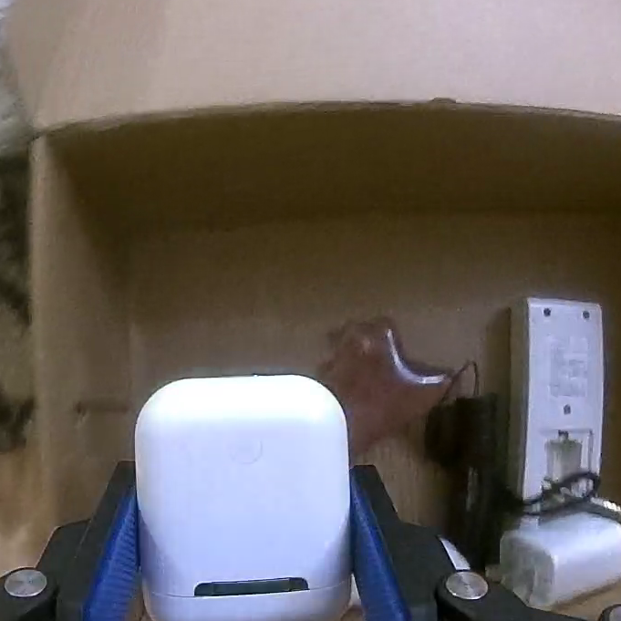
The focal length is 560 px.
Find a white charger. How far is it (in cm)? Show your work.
Pixel: (243, 497)
Edge pixels: (139, 511), (350, 502)
Apparent size = √((350 - 139)² + (511 - 502)²) = 211 px
True size ≈ 3.9 cm
Depth = focal length × true size / apparent size = 560 × 3.9 / 211 = 10.4 cm
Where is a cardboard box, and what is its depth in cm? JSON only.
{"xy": [325, 81], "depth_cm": 15.9}
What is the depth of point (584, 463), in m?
0.223
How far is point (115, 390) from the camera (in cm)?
22.1
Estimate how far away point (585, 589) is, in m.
0.177
